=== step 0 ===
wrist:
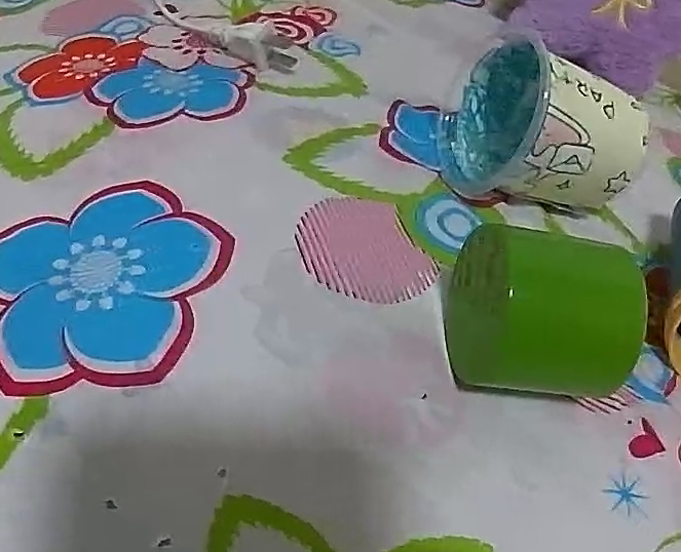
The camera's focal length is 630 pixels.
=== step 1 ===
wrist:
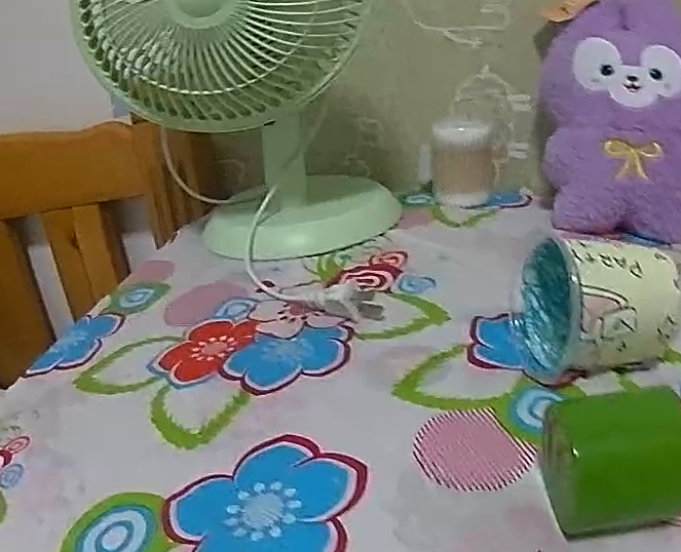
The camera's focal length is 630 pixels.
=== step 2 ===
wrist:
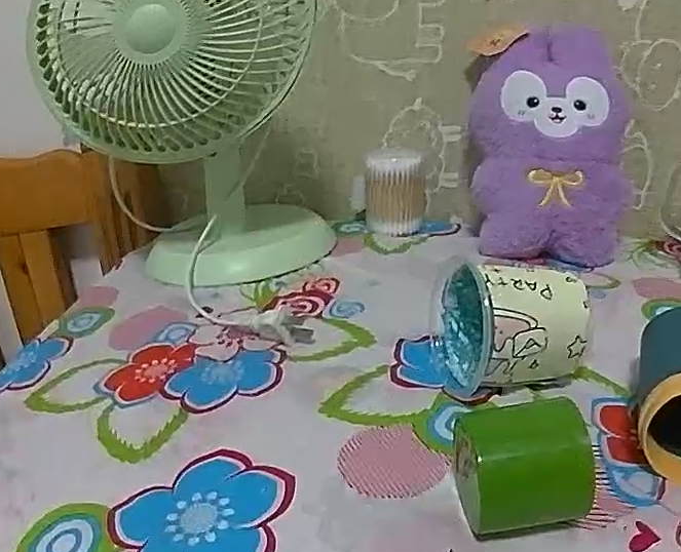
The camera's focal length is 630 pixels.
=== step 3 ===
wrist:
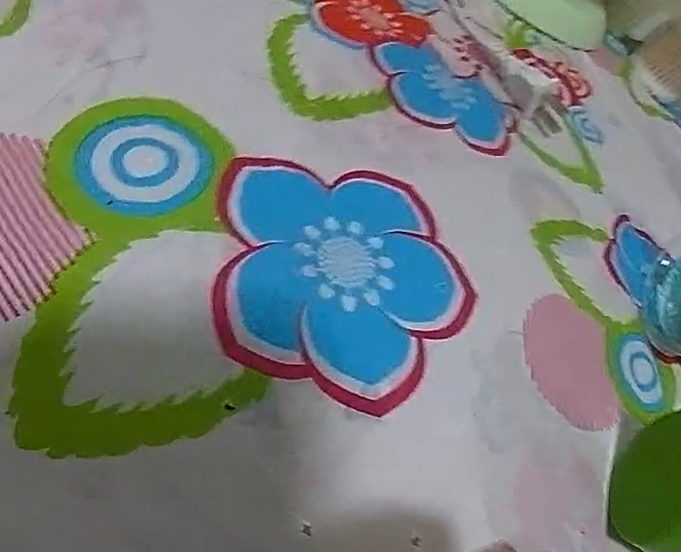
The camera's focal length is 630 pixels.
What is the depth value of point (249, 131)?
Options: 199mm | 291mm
199mm

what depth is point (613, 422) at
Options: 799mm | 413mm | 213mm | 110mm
213mm

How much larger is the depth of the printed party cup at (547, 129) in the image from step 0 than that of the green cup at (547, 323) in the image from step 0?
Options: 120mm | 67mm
67mm

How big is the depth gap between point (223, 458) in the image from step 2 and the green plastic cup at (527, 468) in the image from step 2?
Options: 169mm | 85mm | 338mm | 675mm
85mm

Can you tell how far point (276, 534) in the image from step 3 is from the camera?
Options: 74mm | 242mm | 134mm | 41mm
134mm

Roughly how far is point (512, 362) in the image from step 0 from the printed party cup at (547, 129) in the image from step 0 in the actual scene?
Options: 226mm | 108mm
108mm

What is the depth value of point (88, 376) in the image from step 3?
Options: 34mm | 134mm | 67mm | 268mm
134mm

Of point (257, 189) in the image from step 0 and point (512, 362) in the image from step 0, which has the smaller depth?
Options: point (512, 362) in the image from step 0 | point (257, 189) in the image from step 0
point (512, 362) in the image from step 0

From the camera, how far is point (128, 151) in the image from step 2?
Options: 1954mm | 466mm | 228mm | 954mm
466mm

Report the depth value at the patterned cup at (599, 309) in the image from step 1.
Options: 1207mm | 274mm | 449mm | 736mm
274mm

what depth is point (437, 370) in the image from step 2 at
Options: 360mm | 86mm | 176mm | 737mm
360mm

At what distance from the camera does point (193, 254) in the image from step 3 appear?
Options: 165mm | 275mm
165mm

